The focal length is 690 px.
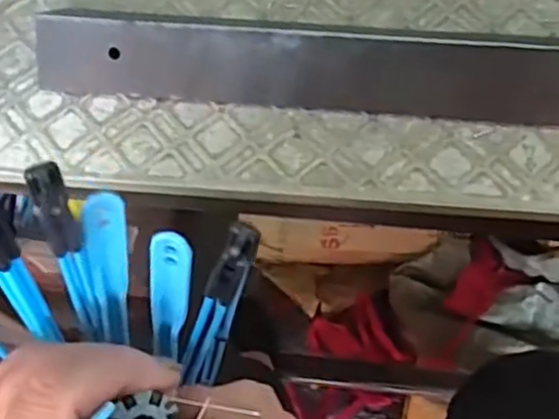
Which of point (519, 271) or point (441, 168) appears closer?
point (441, 168)

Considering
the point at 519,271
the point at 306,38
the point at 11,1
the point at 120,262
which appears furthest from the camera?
the point at 519,271

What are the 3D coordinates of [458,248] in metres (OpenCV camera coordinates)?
(0.251, 0.054, 0.962)

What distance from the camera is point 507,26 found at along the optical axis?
335mm

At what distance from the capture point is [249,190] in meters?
0.312

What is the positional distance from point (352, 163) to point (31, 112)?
15.5 centimetres

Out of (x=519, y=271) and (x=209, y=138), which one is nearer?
(x=209, y=138)

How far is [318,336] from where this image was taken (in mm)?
1035

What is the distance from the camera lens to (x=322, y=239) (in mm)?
989

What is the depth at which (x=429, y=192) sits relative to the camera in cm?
30.7

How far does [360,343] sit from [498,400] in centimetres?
52.3

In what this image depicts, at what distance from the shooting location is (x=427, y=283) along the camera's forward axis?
3.201 ft

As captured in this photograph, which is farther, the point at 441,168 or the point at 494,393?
the point at 494,393

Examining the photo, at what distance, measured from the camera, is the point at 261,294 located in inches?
42.11

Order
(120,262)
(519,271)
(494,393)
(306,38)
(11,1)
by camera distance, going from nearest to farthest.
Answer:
1. (120,262)
2. (306,38)
3. (11,1)
4. (494,393)
5. (519,271)

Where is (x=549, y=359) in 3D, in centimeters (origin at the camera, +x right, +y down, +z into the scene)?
(19.0, 10.5, 48.4)

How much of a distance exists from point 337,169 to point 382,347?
2.392ft

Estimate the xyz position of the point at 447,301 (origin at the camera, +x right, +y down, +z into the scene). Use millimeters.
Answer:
(227, 123, 930)

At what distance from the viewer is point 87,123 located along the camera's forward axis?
330 mm

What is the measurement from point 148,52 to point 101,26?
0.024 metres

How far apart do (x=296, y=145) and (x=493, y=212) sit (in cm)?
9.4

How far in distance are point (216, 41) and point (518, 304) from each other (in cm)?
74.2

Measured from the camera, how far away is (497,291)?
37.36 inches
